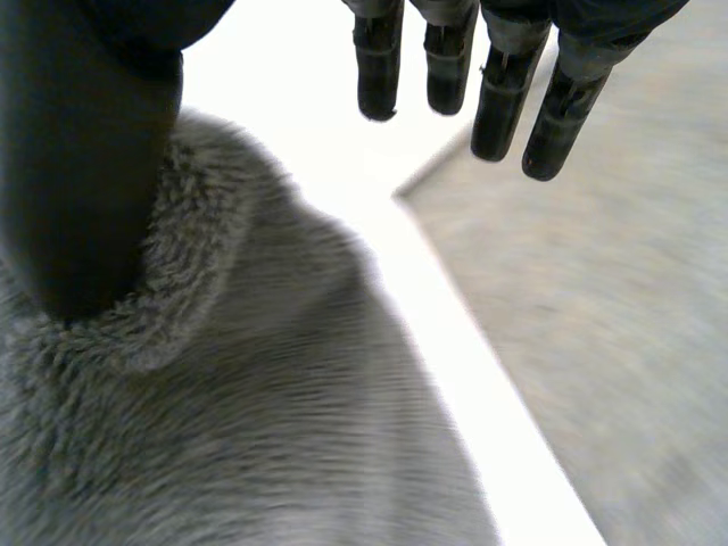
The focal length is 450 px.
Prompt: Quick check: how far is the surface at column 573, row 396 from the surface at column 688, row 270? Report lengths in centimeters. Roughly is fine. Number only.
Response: 21

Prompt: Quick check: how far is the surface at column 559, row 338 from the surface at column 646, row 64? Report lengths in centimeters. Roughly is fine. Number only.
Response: 43

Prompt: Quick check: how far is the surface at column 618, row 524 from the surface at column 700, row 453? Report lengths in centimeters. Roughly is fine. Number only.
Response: 12

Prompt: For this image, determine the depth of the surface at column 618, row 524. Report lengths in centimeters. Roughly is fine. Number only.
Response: 49

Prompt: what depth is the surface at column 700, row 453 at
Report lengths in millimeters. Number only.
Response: 470

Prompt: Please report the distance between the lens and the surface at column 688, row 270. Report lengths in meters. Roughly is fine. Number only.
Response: 0.53

